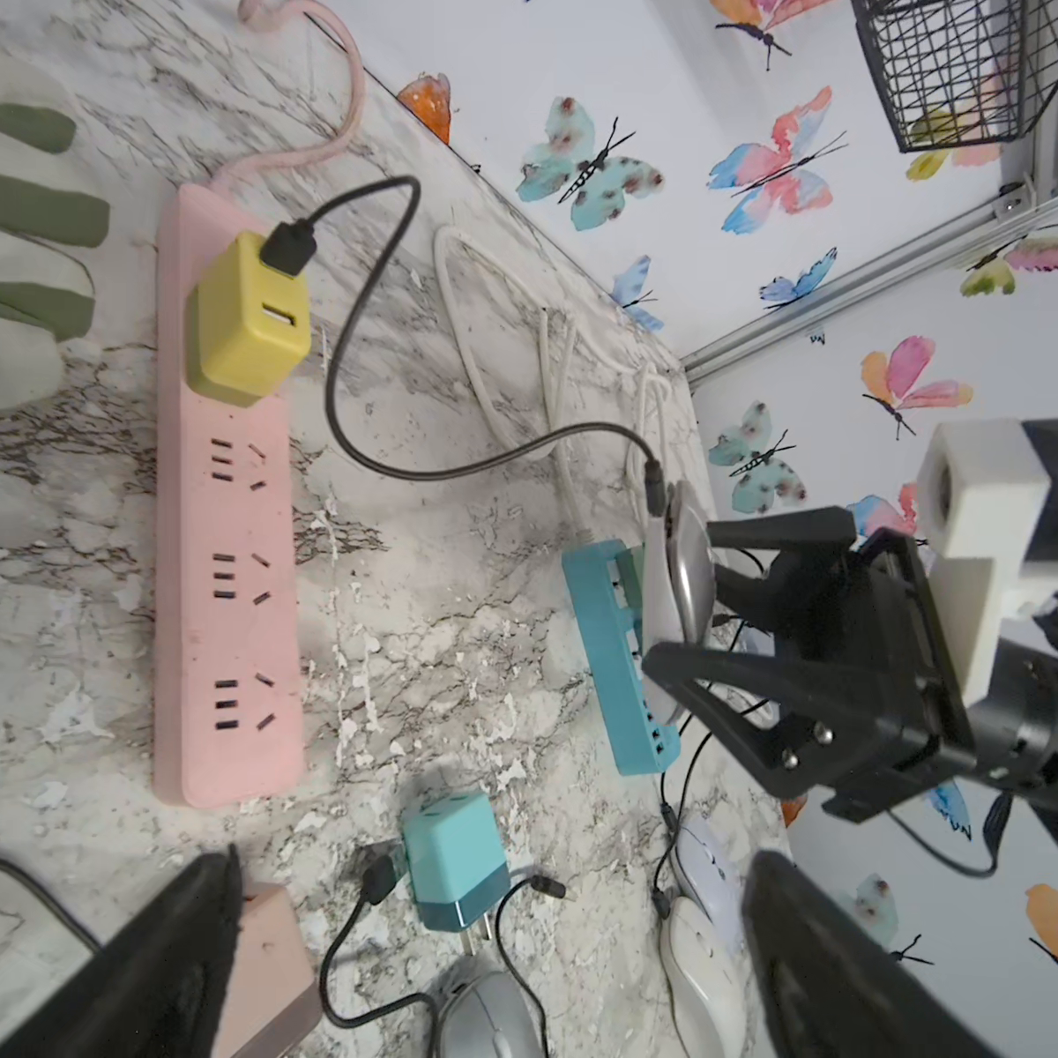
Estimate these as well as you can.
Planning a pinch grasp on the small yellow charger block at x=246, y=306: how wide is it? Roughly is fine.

About 5 centimetres.

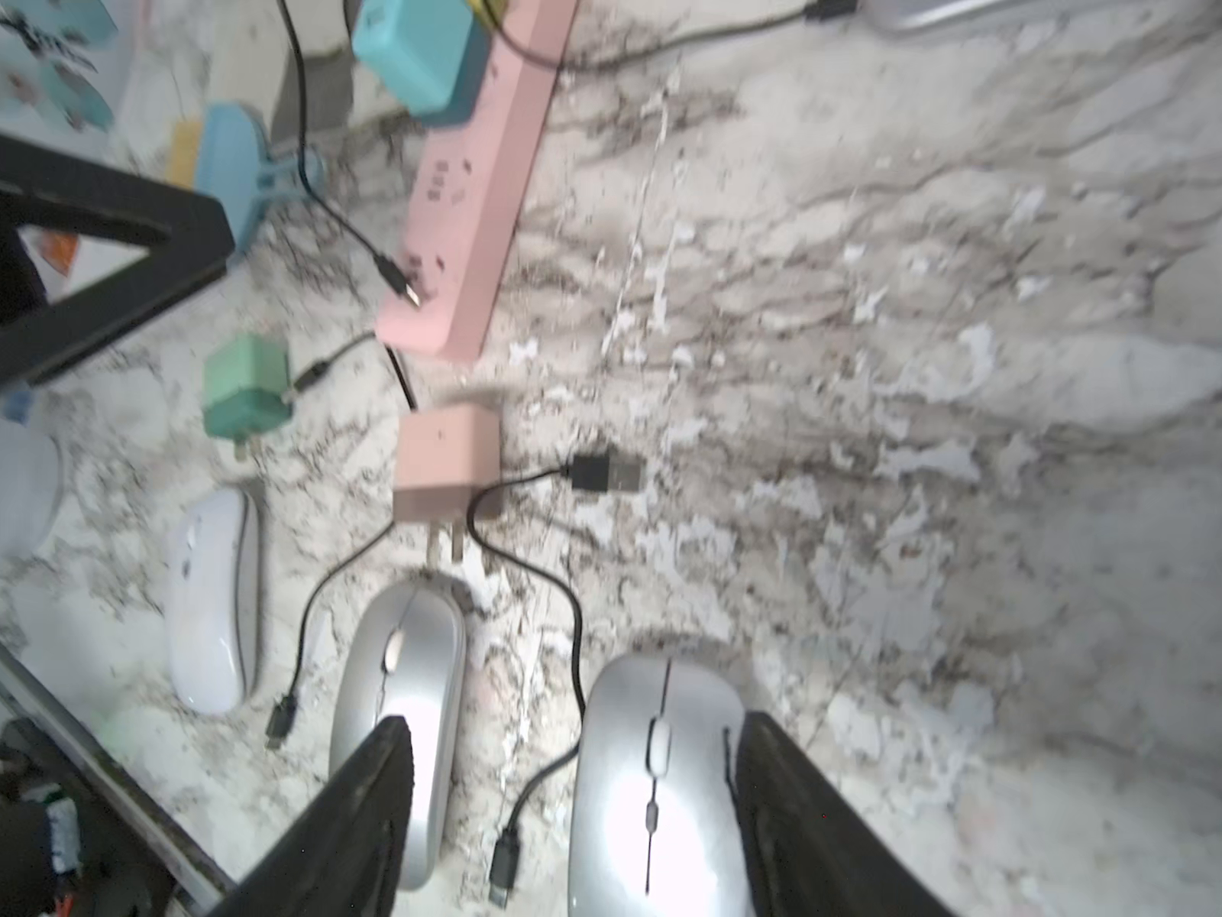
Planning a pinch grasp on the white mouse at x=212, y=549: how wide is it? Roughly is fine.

About 5 centimetres.

